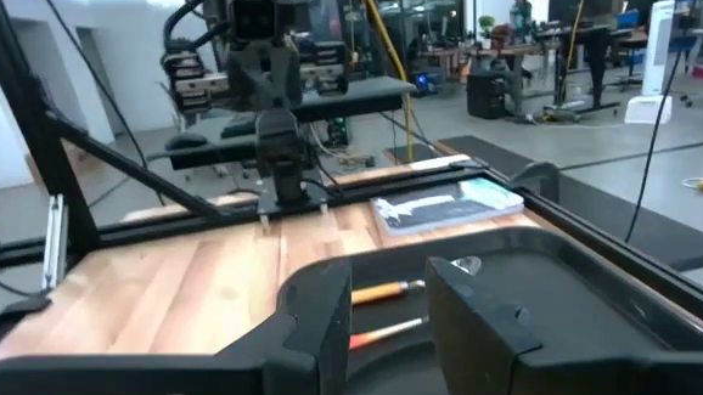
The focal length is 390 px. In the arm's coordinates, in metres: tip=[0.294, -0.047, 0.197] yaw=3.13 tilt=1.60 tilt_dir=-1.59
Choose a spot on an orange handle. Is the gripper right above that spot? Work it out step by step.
Orange handle: pixel (387, 291)
Spot straight below the gripper: below the image
Offset right in the image ≈ 0.002 m
Offset up in the image ≈ 0.296 m
Image right, in the arm's axes = (cos(yaw), sin(yaw)) = (cos(3.13), sin(3.13)) = (-1.000, 0.012)
Image up, in the arm's axes = (-sin(yaw), cos(yaw)) = (-0.012, -1.000)
Move = offset right × image right + offset up × image up = 0.002 × (-1.000, 0.012) + 0.296 × (-0.012, -1.000) = (-0.006, -0.296) m
Goal = tip + move = (0.294, -0.047) + (-0.006, -0.296) = (0.288, -0.343) m
Distance to move = √((-0.006)² + (-0.296)²) = 0.296 m
Lined up (within 0.02 m)? 0.296 ≥ 0.02, so no
